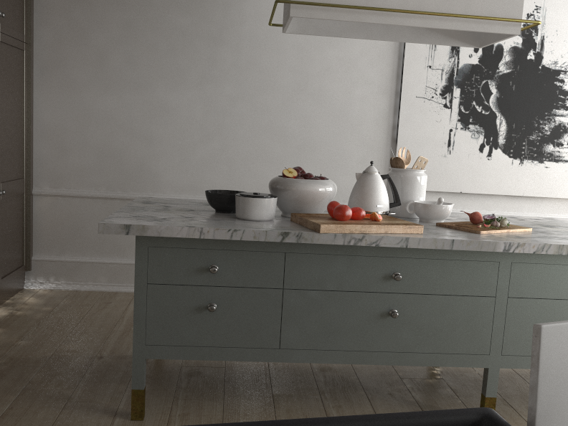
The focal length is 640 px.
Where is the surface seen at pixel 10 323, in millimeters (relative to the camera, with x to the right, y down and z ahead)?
(-1404, 569, 3276)

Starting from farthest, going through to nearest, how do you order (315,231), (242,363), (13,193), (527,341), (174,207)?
(13,193), (242,363), (174,207), (527,341), (315,231)

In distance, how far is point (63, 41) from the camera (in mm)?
3866

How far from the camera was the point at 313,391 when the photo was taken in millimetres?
2610

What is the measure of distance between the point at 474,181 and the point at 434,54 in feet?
2.79

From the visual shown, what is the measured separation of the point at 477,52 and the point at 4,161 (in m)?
2.89

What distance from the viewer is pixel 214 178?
403 centimetres

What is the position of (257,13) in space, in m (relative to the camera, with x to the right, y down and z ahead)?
(-0.16, -1.22, 3.93)

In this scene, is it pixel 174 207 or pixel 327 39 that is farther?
pixel 327 39

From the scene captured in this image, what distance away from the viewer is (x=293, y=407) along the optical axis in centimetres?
245

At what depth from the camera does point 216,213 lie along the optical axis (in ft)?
8.18

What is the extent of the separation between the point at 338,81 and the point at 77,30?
161 centimetres

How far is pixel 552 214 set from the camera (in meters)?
4.23

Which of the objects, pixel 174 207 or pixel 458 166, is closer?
pixel 174 207

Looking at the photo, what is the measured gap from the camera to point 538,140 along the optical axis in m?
4.12

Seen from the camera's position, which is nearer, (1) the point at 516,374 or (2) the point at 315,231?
(2) the point at 315,231

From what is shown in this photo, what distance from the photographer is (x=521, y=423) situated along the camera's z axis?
2415 millimetres

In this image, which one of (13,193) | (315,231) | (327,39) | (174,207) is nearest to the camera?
(315,231)

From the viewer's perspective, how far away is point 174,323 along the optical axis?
2.23 meters

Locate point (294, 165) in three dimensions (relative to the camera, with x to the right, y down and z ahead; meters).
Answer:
(0.07, -0.30, 4.06)

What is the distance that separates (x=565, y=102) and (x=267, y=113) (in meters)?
1.93

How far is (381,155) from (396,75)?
1.68 feet

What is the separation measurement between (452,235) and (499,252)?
0.63ft
